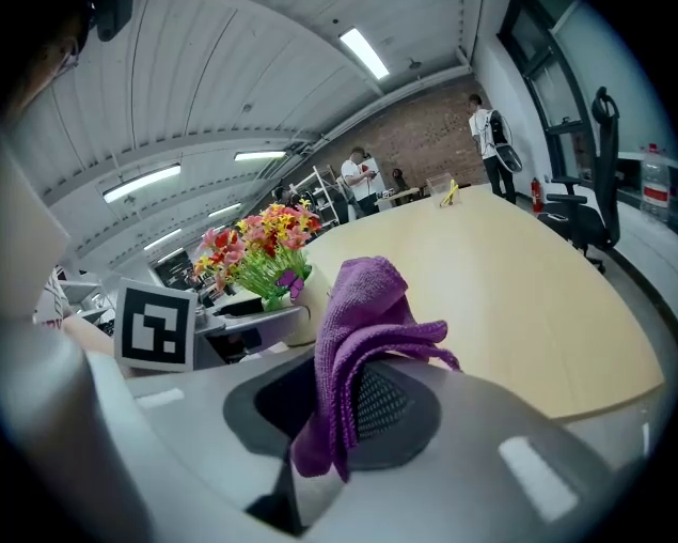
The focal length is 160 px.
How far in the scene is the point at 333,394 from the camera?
0.269 ft

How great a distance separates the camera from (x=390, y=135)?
2.80 metres

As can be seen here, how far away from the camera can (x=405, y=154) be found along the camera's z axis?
289.2cm

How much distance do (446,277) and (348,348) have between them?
0.22 m

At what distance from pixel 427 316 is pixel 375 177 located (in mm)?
3326

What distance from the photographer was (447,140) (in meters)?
2.30

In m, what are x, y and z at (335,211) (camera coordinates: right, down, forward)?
(-0.076, -1.501, 3.848)

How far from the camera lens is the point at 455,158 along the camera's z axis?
7.944ft

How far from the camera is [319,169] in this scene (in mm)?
4081

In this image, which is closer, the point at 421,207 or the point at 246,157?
the point at 421,207

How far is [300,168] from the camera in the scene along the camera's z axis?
4363 millimetres

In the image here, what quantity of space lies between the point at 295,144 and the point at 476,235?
188.14 inches

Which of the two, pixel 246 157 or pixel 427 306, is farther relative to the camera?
pixel 246 157

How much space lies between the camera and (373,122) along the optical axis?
279.0cm

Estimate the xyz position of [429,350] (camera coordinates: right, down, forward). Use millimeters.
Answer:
(55, 48, 85)

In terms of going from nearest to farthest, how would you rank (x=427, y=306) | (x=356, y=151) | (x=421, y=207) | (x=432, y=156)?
(x=427, y=306)
(x=421, y=207)
(x=356, y=151)
(x=432, y=156)

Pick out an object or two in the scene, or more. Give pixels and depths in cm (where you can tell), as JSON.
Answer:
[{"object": "pot", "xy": [316, 295]}, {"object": "cloth", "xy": [365, 320], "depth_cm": 8.7}]

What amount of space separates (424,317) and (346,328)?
146mm
